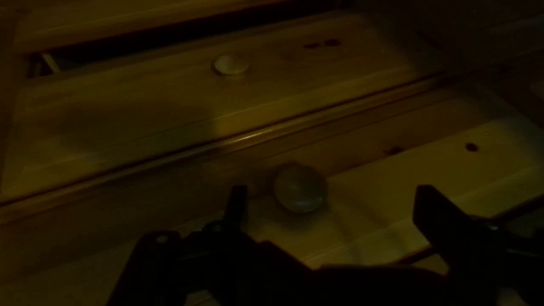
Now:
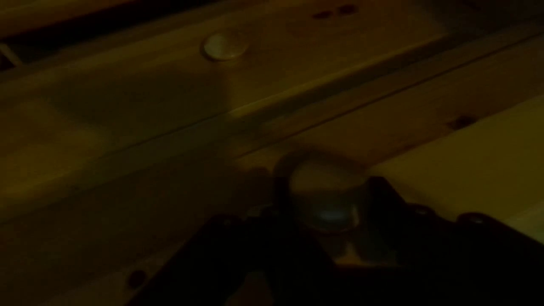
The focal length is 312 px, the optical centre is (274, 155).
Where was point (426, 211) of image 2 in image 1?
on the gripper
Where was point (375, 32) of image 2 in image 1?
[353, 61]
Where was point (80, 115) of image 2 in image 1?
[109, 111]
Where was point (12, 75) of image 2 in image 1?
[53, 78]
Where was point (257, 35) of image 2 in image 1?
[257, 58]
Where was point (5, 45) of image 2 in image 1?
[48, 55]
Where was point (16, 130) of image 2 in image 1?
[55, 119]
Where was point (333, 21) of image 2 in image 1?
[320, 51]
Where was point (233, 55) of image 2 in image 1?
[236, 72]
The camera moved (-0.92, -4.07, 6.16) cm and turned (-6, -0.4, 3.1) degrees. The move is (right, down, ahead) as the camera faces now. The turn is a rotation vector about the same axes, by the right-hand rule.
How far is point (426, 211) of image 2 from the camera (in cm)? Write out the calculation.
In image 1: it moves with the camera, so can't triangulate
Depth by eye: about 12.6 cm
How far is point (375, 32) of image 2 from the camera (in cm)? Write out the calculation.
In image 1: (353, 61)
Lens distortion: small
Corrected for the turn = (353, 61) rotated by (6, 0.4, -3.1) degrees = (352, 19)
Shift in x = 352 - 375 = -23 px
Pixels from centre = 352 - 274 = 78 px
Depth = (focal length * move right - pixels from centre * move ahead) / shift = (312 * (-0.92) - 78 * 6.16) / (-23) = (-287.04 - 480.48) / (-23) = -767.52 / (-23) = 33.4 cm
